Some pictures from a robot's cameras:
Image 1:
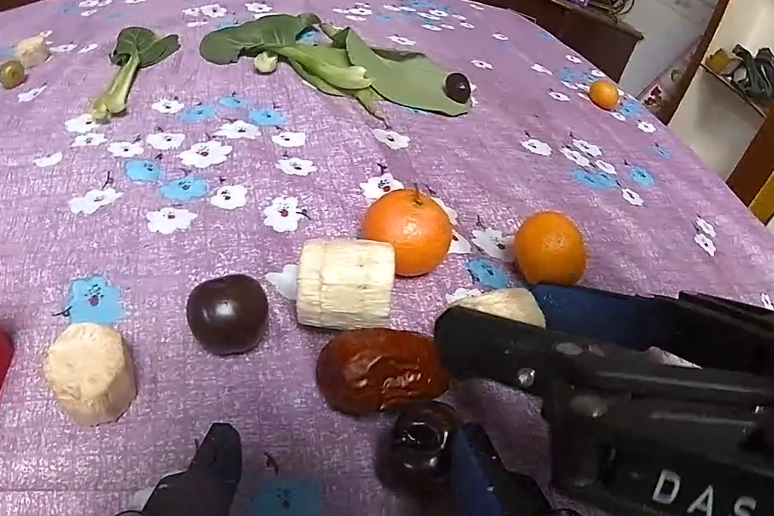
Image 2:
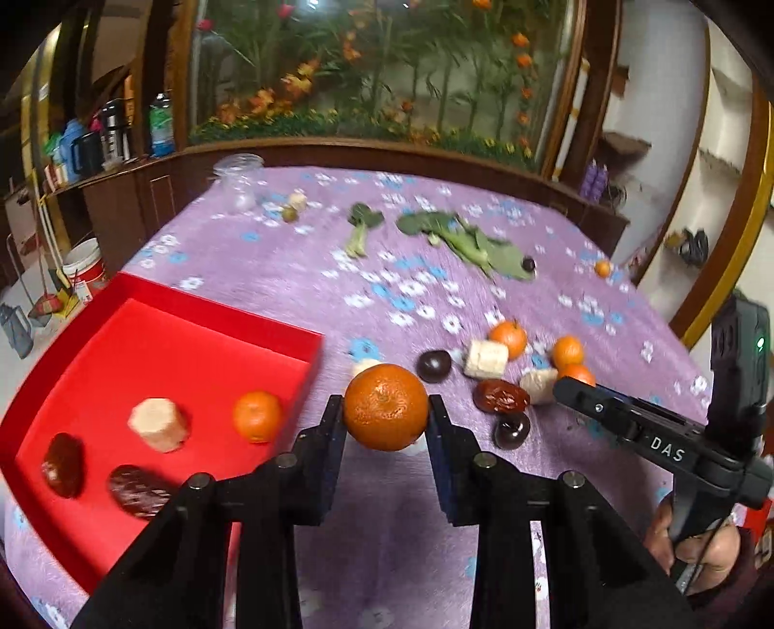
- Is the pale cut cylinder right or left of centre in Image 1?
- Left.
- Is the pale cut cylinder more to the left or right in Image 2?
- Left.
